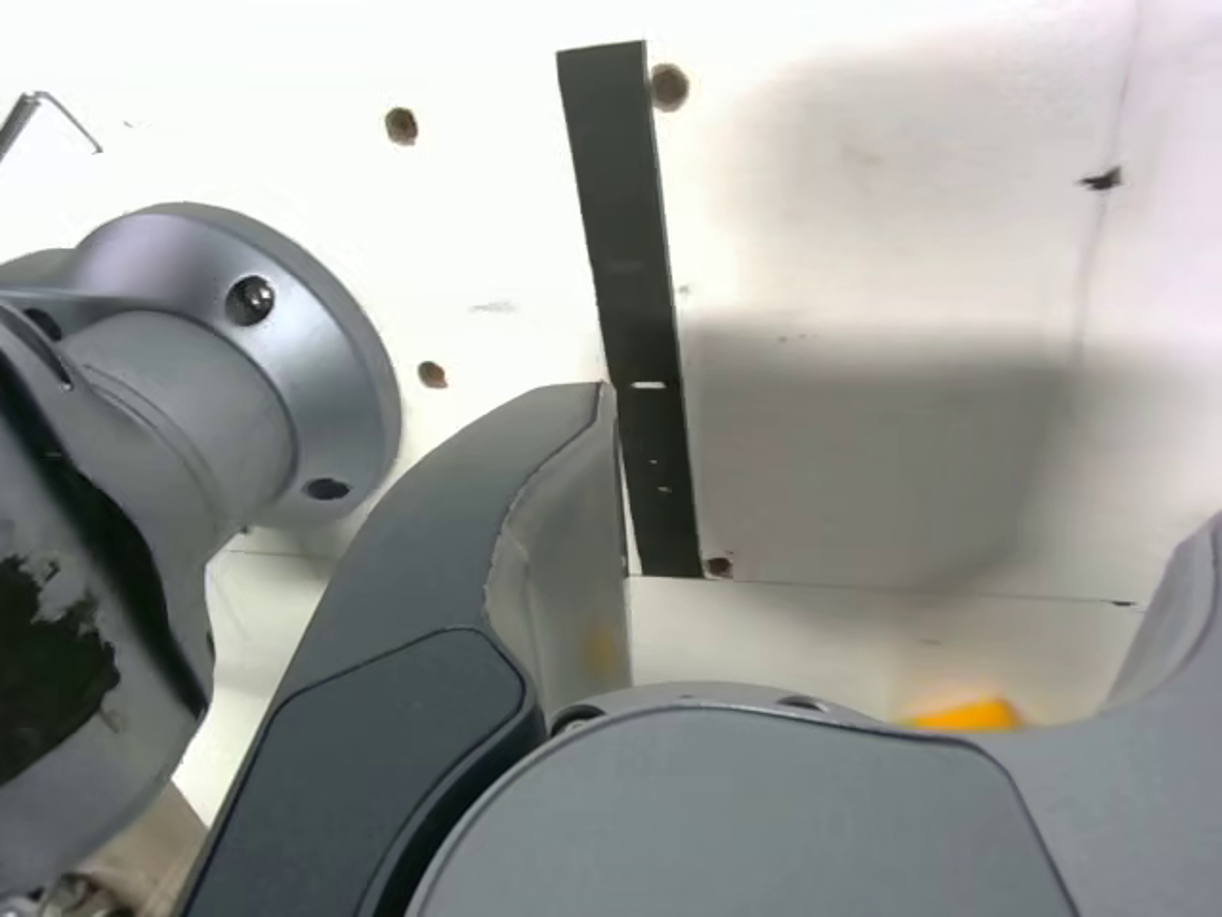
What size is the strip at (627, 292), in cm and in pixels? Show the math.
Real size ≈ 14.8 cm
Edge pixels: (600, 47), (659, 574)
Size in the image = √((659 - 600)² + (574 - 47)²) = 530 px
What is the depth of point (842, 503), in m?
0.207
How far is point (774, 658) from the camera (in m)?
0.247
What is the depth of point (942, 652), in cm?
23.0
